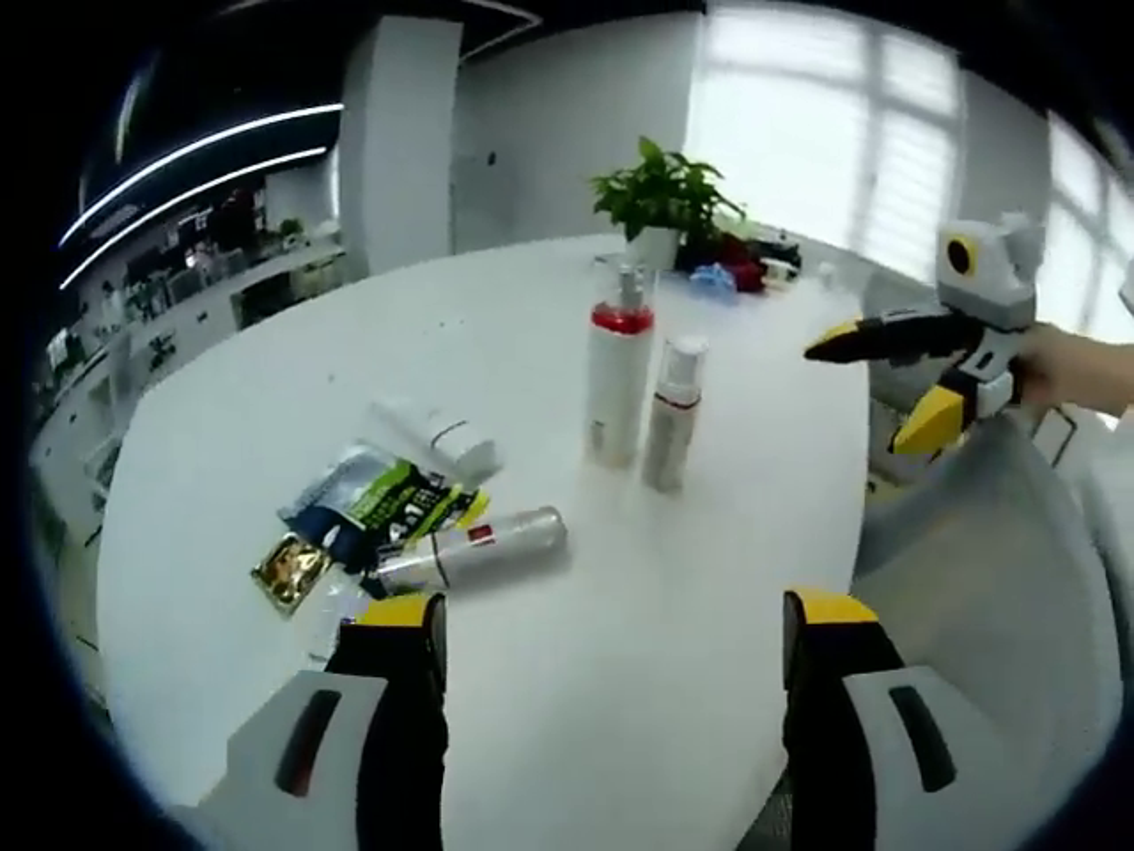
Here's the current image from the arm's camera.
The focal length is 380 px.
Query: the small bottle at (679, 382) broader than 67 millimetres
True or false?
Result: False.
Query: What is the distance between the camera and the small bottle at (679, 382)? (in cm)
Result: ~24.0 centimetres.
